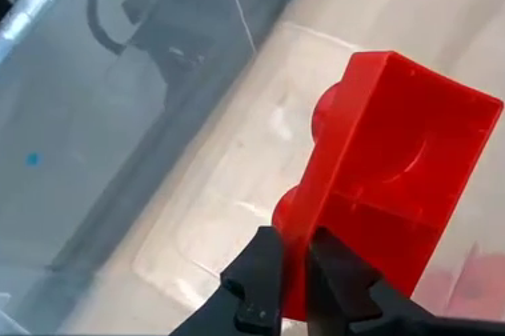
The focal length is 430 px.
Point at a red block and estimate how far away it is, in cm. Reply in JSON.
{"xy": [403, 123], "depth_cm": 9.2}
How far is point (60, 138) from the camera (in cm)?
19.2
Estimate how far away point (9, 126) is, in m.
0.164
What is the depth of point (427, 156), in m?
0.095
